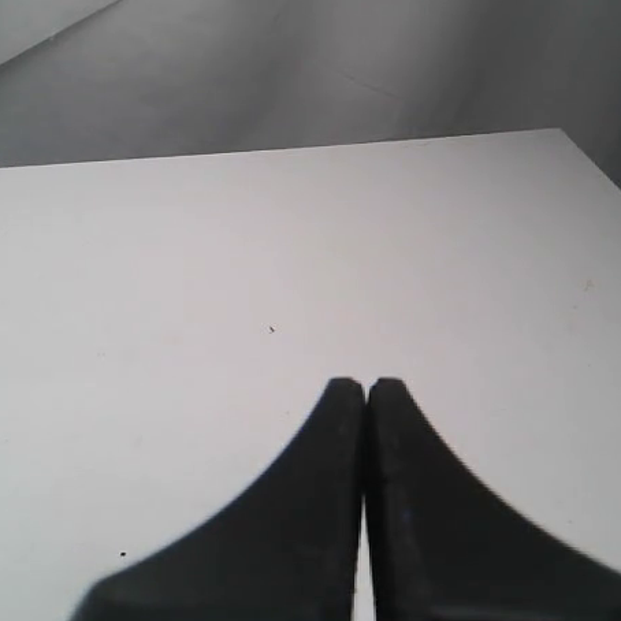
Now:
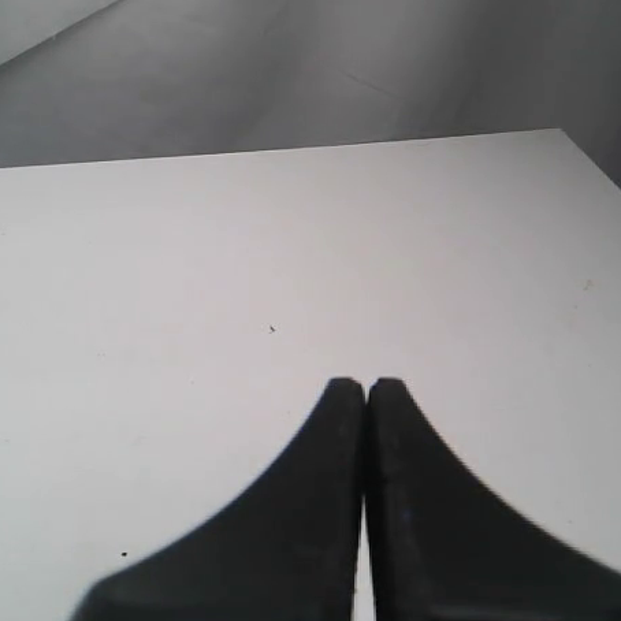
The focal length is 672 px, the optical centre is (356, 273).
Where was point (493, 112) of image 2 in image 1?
[492, 112]
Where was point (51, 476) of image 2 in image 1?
[49, 477]
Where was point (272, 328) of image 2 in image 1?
[272, 329]
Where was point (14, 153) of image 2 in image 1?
[13, 154]
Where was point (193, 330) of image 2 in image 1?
[192, 330]
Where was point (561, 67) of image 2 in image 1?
[560, 67]
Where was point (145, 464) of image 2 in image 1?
[144, 465]
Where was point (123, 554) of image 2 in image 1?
[122, 554]
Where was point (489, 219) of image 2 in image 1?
[488, 219]
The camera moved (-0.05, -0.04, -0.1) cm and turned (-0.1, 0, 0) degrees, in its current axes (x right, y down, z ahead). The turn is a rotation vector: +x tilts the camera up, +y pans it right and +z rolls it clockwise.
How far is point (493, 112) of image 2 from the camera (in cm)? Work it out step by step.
In image 1: (492, 112)
Lens distortion: small
Corrected for the turn = (492, 112) rotated by (0.1, 0, 0) degrees = (492, 111)
Parallax in x = 492 - 493 = -1 px, too small to triangulate
Depth by eye: about 91.9 cm
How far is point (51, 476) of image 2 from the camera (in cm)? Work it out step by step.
In image 1: (49, 477)
Lens distortion: small
Corrected for the turn = (49, 477) rotated by (0.1, 0, 0) degrees = (49, 476)
Parallax in x = 49 - 51 = -2 px, too small to triangulate
Depth by eye: about 33.9 cm
